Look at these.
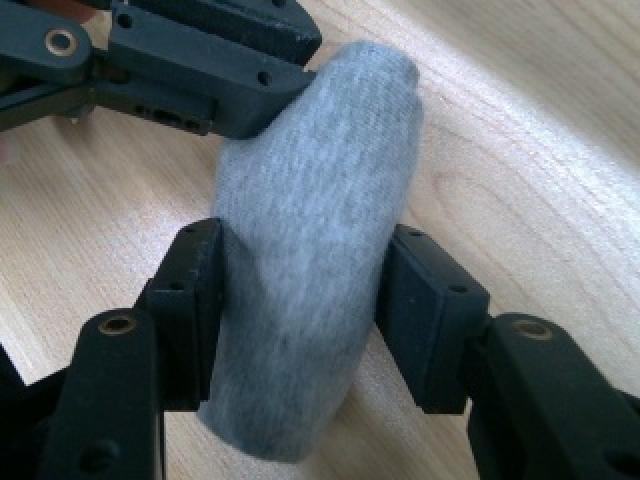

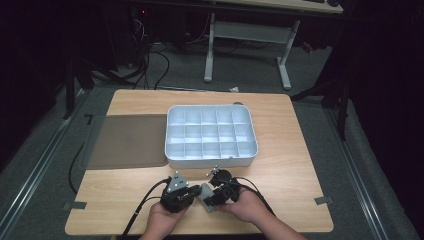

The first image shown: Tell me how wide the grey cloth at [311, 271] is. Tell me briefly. Width-wise, the grey cloth at [311, 271] comes in at 3.1 cm.
